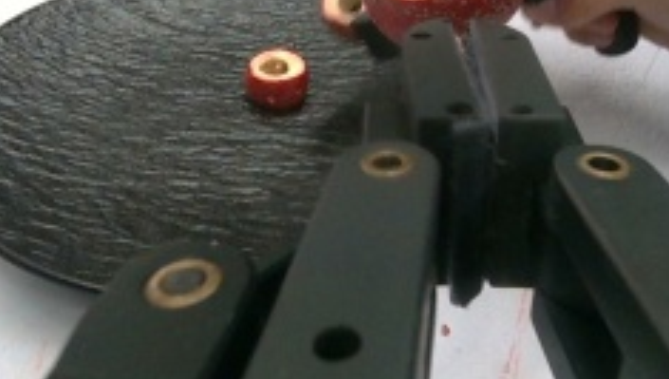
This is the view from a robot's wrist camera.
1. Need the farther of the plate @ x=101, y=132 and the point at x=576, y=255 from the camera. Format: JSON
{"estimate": "plate @ x=101, y=132"}
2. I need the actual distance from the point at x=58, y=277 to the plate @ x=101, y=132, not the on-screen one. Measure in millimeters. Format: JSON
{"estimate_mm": 78}
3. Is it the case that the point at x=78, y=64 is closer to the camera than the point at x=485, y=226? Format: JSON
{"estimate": false}
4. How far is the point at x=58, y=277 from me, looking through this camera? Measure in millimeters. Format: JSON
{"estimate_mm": 197}
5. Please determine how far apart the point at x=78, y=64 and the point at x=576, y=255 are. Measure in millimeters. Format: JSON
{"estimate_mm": 260}
